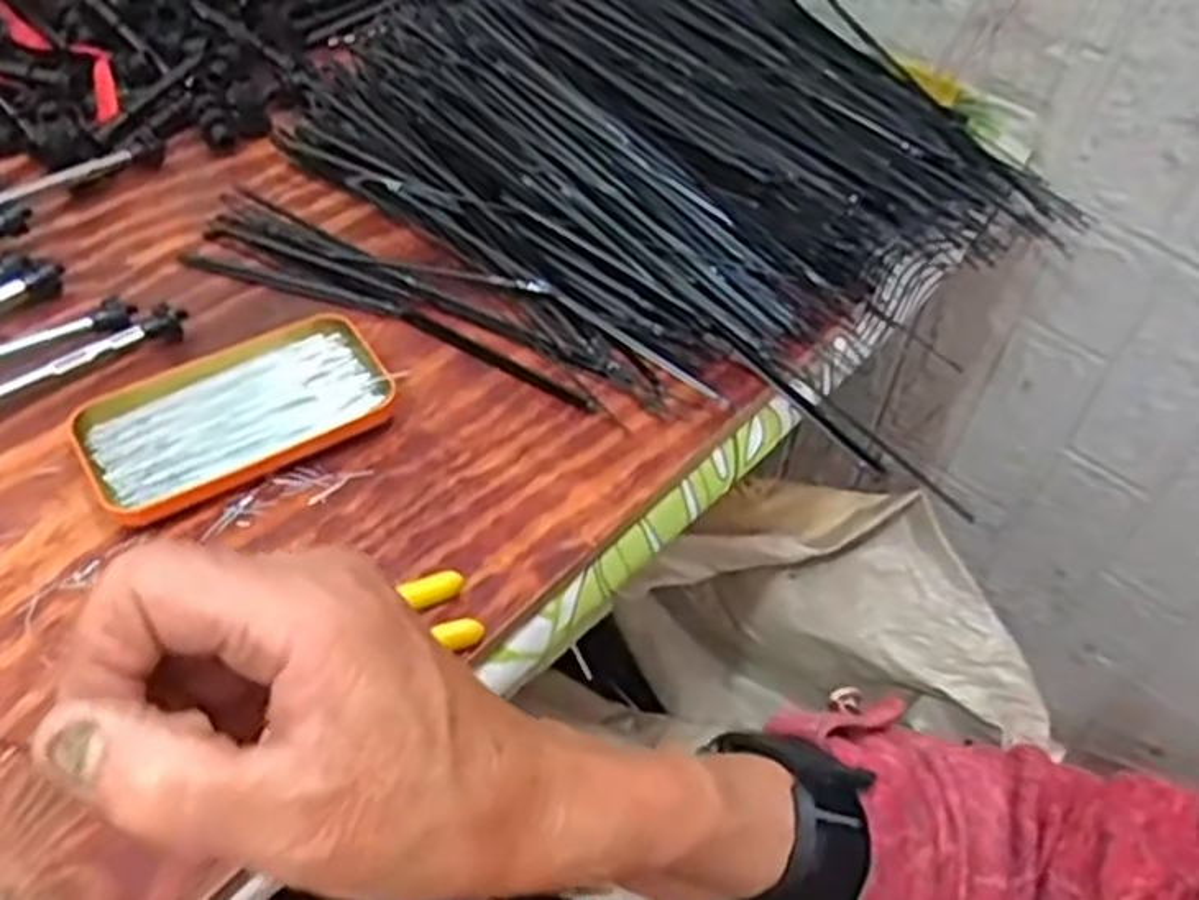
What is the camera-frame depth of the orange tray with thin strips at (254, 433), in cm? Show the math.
Edges: (87, 479), (375, 355)
Actual size across the line of sight ≈ 15.4 cm
Size in pixels = √((375 - 87)² + (479 - 355)²) = 314 px
Focal length ≈ 1090 px
Distance = focal length × actual size / size in pixels = 1090 × 15.4 / 314 = 53.5 cm
